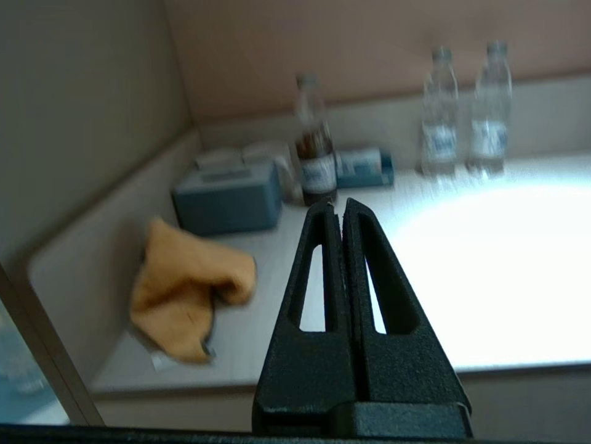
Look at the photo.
Question: How far back from the lens is pixel (197,213)? Answer in millimeters. No need to be exact.
Answer: 662 mm.

Question: camera to pixel (271,120) distance pls
Answer in millimeters. No need to be exact.
Answer: 801 mm.

Question: Pick the nearer of pixel (454,238) and pixel (326,152).
Answer: Pixel (454,238).

Question: Which is closest to the camera between pixel (291,147) and pixel (436,209)?
Answer: Pixel (436,209).

Question: Looking at this photo, what's the depth of pixel (520,311)? Answer in millimeters. No need to be exact.
Answer: 420 mm.

